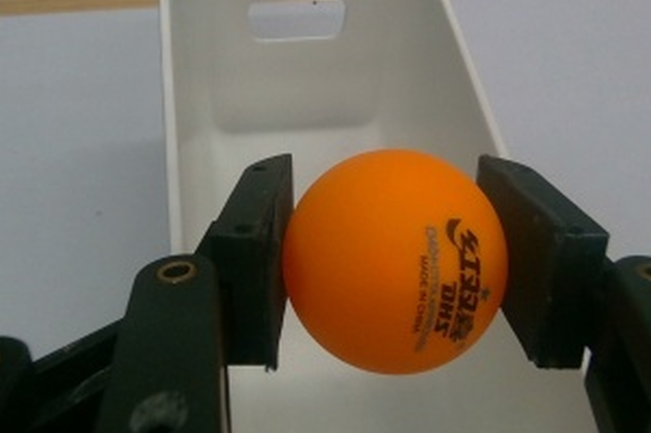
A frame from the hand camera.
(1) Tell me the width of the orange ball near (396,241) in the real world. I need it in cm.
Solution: 4.2
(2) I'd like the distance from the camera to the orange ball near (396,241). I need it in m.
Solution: 0.081
